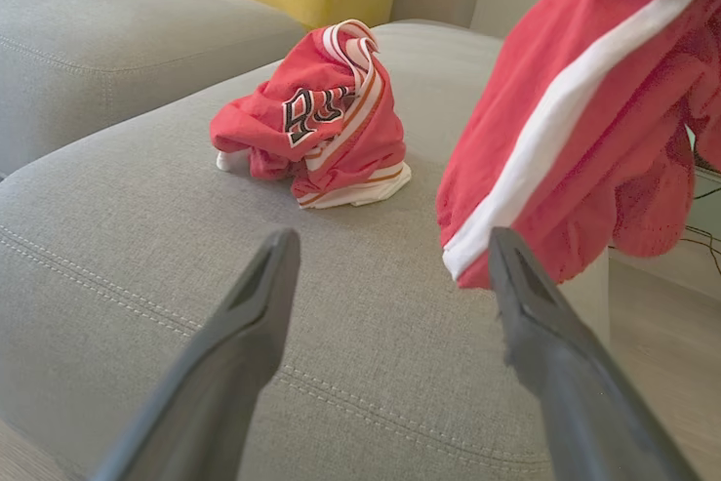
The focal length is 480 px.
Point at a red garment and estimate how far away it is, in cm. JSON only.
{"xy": [316, 133], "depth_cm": 34.5}
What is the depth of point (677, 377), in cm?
84.0
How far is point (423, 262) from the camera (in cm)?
37.4
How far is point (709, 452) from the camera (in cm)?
71.6
